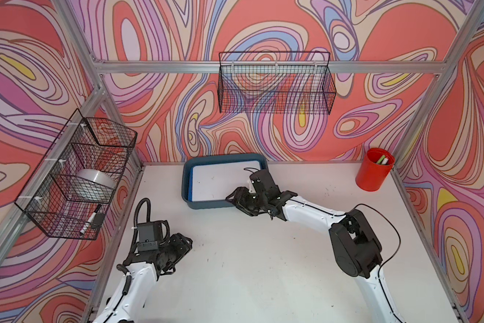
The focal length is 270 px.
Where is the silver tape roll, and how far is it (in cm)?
(99, 183), 70.8 cm
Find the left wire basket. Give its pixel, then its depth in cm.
(72, 187), 71.6 cm
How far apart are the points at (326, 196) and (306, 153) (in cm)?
23.3
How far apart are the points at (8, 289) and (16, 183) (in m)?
0.239
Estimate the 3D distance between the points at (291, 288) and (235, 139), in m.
0.652
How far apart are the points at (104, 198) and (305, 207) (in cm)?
56.3
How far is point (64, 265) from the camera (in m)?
0.792
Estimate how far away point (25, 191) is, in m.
0.644
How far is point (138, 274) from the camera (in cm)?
55.7
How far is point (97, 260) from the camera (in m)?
0.959
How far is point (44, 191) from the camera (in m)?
0.666
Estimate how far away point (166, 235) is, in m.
0.772
